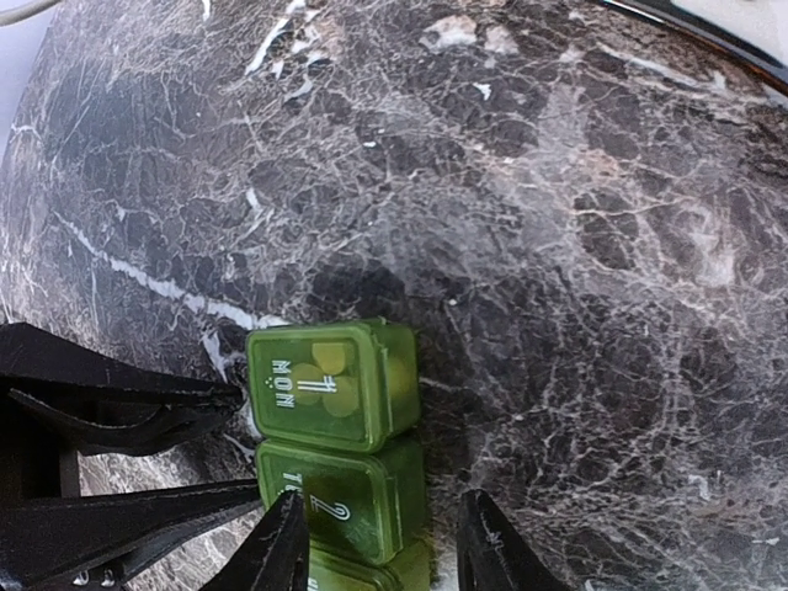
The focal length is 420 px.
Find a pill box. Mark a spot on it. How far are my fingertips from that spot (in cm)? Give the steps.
Where the fingertips would meet: pixel (384, 510), depth ≈ 9.4 cm
Pill box: pixel (335, 387), depth ≈ 8.9 cm
Forward = object depth - fingertip depth = 8.9 - 9.4 = -0.5 cm
Right of the fingertips ≈ -1.0 cm
Down from the fingertips ≈ -3.3 cm
Total distance = sqrt(forward^2 + right^2 + down^2) = sqrt((-0.5)^2 + (-1.0)^2 + (-3.3)^2) = 3.5 cm
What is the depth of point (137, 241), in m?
0.17
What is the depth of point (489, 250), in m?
0.10
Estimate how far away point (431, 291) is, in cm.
10.6
